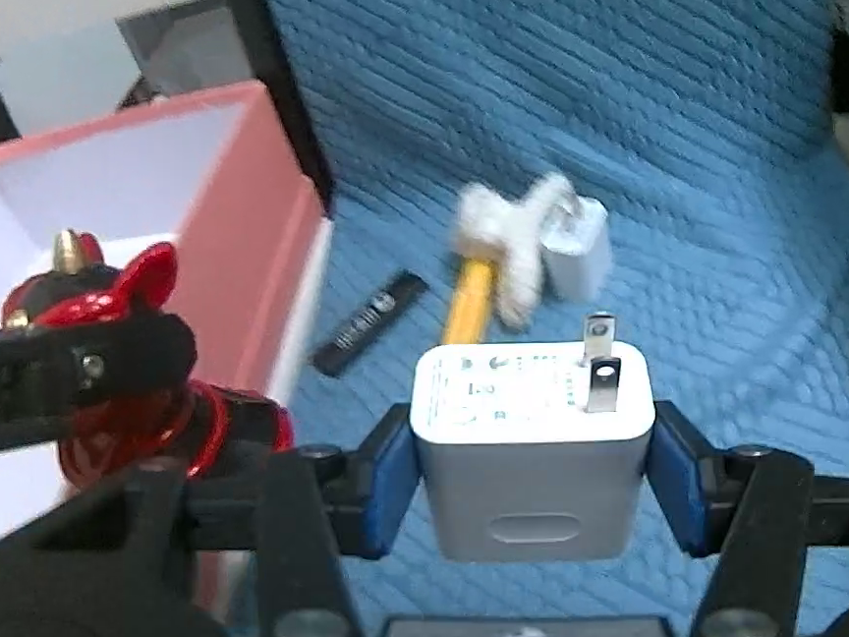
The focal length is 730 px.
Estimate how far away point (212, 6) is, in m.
0.448
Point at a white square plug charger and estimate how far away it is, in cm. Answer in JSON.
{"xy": [534, 458], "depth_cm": 12.7}
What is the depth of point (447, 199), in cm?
51.4
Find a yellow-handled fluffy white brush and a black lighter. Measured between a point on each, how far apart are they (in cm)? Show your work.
Yellow-handled fluffy white brush: at (487, 266), depth ≈ 45.2 cm
Black lighter: at (369, 322), depth ≈ 44.3 cm
Offset in the image plane ≈ 8.0 cm
Depth offset = 45.2 - 44.3 = 0.9 cm
Straight-line distance = √(offset in the image plane² + depth offset²) = √(8.0² + 0.9²) = 8.1 cm
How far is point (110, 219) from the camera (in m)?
0.550
